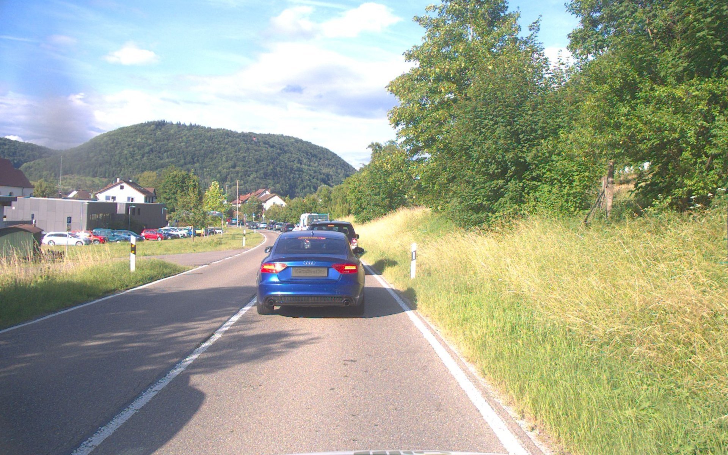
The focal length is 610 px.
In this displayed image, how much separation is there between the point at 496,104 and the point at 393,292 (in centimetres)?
1169

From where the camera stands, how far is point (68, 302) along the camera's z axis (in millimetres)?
10999

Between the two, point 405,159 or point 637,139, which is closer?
point 637,139

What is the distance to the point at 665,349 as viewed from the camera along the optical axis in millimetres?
6129

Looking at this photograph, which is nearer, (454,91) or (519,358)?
(519,358)

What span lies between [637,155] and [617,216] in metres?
1.67

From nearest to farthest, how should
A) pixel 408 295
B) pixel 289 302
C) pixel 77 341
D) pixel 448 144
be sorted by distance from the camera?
pixel 77 341 → pixel 289 302 → pixel 408 295 → pixel 448 144

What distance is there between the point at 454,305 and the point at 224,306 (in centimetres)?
428

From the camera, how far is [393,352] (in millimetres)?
7468

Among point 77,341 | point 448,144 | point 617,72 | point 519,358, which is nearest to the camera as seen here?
point 519,358

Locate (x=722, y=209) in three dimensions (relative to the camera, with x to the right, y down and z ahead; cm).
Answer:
(588, -23, 1020)

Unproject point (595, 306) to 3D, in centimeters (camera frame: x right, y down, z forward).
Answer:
(297, 103, 803)

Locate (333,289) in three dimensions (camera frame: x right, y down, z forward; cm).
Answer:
(-57, 96, 949)

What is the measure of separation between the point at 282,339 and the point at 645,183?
9818mm

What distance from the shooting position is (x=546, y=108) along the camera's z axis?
75.6 ft

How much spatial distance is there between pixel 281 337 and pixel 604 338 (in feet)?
13.5

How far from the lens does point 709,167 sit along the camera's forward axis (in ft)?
41.6

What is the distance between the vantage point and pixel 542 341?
707cm

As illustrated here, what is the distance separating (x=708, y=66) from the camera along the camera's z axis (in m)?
12.8

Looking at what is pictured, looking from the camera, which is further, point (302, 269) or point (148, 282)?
point (148, 282)

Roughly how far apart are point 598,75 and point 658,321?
709cm

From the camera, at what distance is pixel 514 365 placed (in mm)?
6561

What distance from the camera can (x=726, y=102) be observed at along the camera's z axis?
1206 cm
